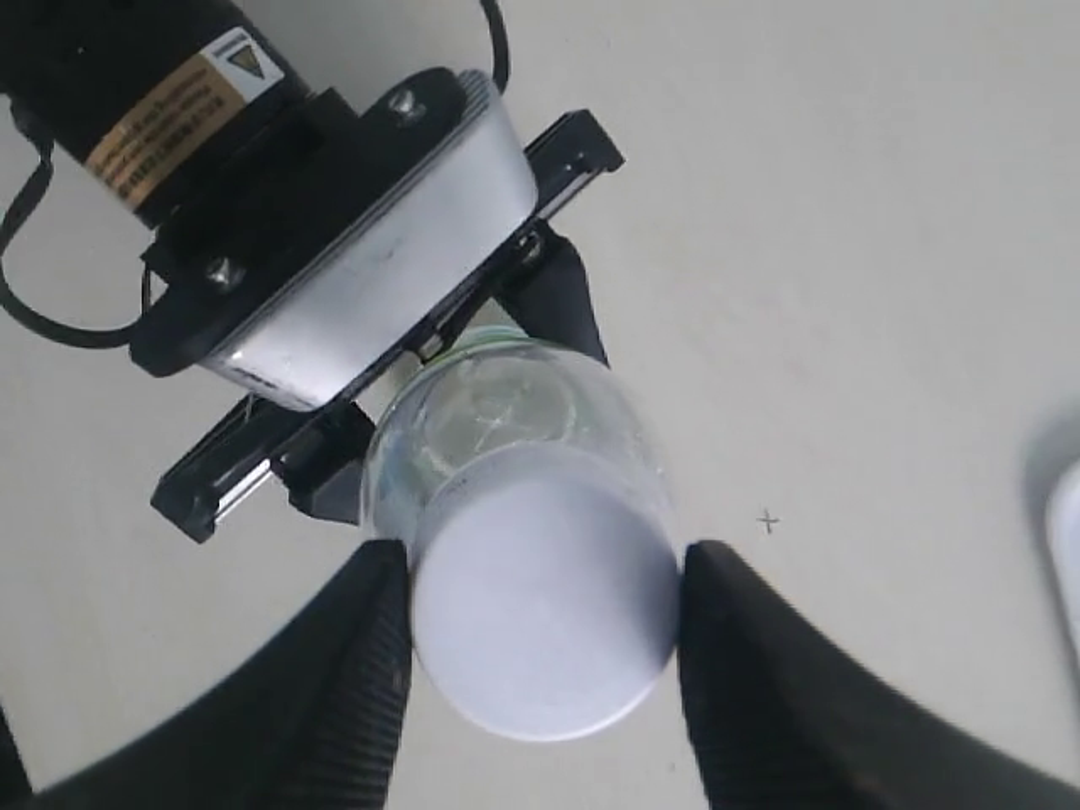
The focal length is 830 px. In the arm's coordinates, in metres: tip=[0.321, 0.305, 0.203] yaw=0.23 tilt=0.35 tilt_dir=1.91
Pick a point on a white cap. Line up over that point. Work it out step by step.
White cap: at (542, 606)
Where the gripper would land: (552, 451)
Error right in the picture ≈ -0.001 m
Error up in the picture ≈ 0.006 m (as if seen from straight overhead; perspective puts the point's pixel below the landing spot)
Picture right, in the arm's axes = (cos(yaw), sin(yaw)) = (cos(0.23), sin(0.23)) = (0.974, 0.228)
Picture up, in the arm's axes = (-sin(yaw), cos(yaw)) = (-0.228, 0.974)
Move = error right × picture right + error up × picture up = -0.001 × (0.974, 0.228) + 0.006 × (-0.228, 0.974) = (-0.002, 0.006) m
Target = tip + move = (0.321, 0.305) + (-0.002, 0.006) = (0.319, 0.311) m
Distance to move = √((-0.002)² + 0.006²) = 0.006 m
Lined up before the move (within 0.02 m)? 0.006 < 0.02, so yes
